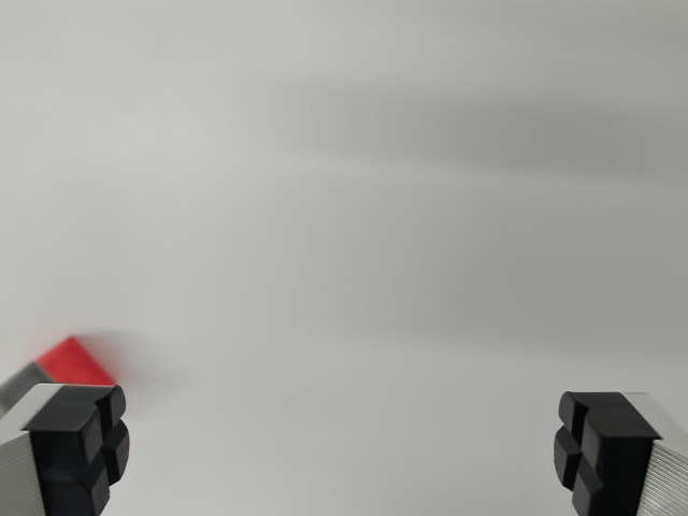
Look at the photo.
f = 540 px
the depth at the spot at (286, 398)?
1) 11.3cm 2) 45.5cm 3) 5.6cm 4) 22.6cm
2) 45.5cm
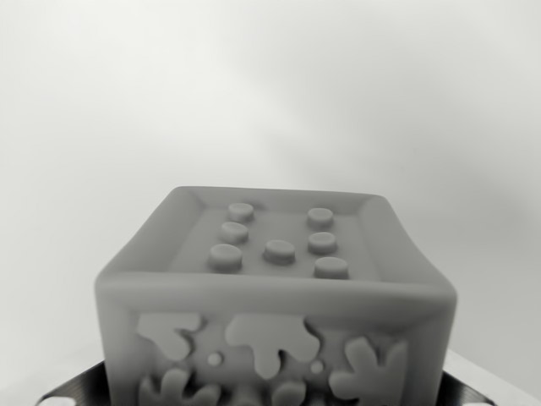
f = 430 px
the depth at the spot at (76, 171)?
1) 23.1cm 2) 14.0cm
1) 23.1cm
